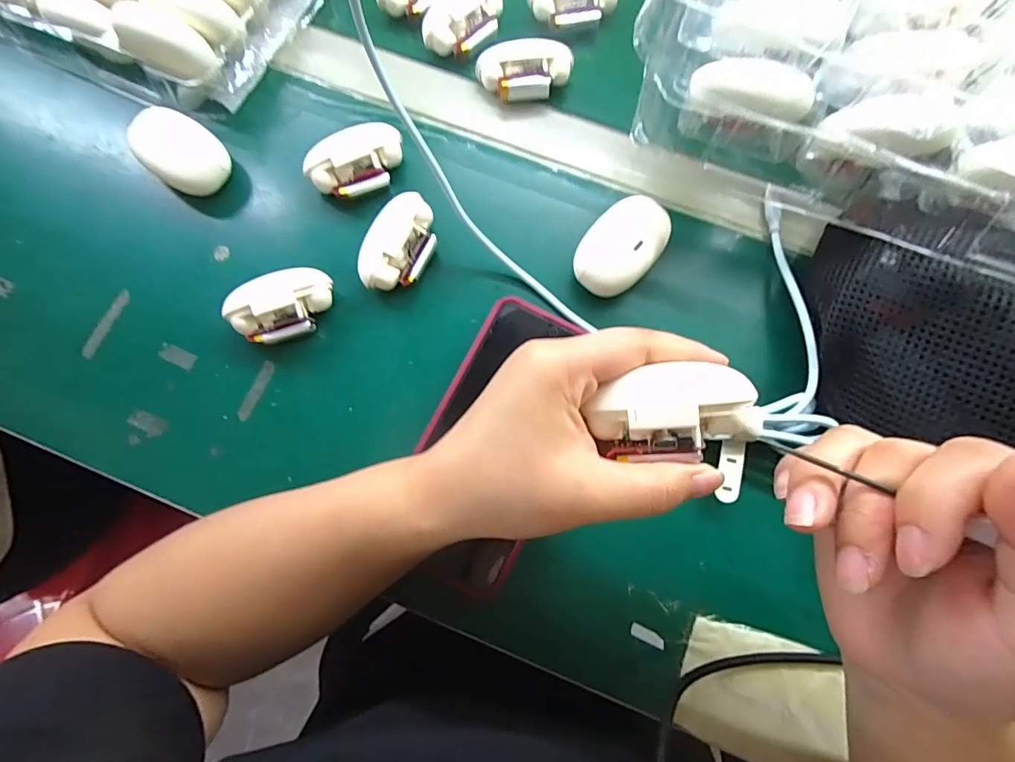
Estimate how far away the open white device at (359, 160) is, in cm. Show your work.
Endpoints: (304, 175), (402, 138)
Real span ≈ 7.0 cm
Apparent span = √((402 − 304)² + (175 − 138)²) = 105 px
Focal length ≈ 490 px
Distance = focal length × real span ÷ apparent span = 490 × 7.0 ÷ 105 = 32.7 cm
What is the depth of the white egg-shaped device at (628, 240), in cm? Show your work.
Endpoints: (658, 203), (584, 289)
Real span ≈ 7.2 cm
Apparent span = √((658 − 584)² + (289 − 203)²) = 113 px
Distance = focal length × real span ÷ apparent span = 490 × 7.2 ÷ 113 = 31.2 cm
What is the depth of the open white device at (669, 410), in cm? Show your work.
Endpoints: (584, 405), (755, 403)
Real span ≈ 6.8 cm
Apparent span = √((755 − 584)² + (405 − 403)²) = 171 px
Distance = focal length × real span ÷ apparent span = 490 × 6.8 ÷ 171 = 19.5 cm
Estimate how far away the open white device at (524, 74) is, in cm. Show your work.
Endpoints: (475, 74), (573, 64)
Real span ≈ 6.9 cm
Apparent span = √((573 − 475)² + (74 − 64)²) = 99 px
Distance = focal length × real span ÷ apparent span = 490 × 6.9 ÷ 99 = 34.2 cm
